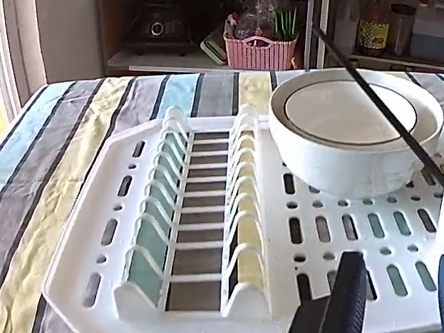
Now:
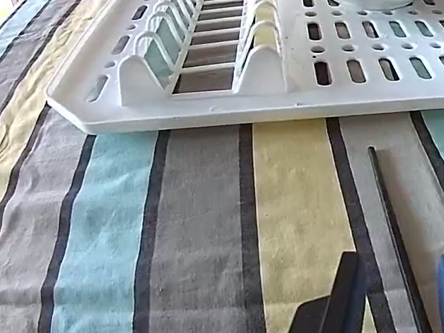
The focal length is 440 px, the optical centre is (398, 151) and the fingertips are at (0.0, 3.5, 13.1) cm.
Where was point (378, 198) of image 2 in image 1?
out of view
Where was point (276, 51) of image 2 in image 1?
[260, 276]
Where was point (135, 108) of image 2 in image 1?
[131, 323]
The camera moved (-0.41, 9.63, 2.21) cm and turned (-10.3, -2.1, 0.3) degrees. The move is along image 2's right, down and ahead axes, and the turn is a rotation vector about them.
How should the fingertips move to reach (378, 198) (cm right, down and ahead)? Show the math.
Match in image 1: out of view, so can't triangulate
Estimated depth ≈ 22.1 cm
Right of the camera = (x − centre x) × depth ÷ focal length = (378 − 398) × 22.1 ÷ 440 = -1.0 cm
Down from the camera = (y − centre y) × depth ÷ focal length = (198 − 151) × 22.1 ÷ 440 = 2.4 cm
From the fingertips = (right, down, depth) − fingertips = (-1.0, 2.4, 22.1) − (0.0, 3.5, 13.1) = (-1.0, -1.1, 9.0) cm
Would closing now pinch that exact spot? no
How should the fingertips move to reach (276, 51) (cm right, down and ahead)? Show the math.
Match in image 1: (260, 276)
Lens distortion: too large to triangulate
Estimated depth ≈ 24.5 cm
Right of the camera ≈ -7.1 cm
Down from the camera ≈ -5.8 cm
From the fingertips = (right, down, depth) − fingertips = (-7.1, -5.8, 24.5) − (0.0, 3.5, 13.1) = (-7.1, -9.3, 11.4) cm
Would closing now pinch that exact spot? no
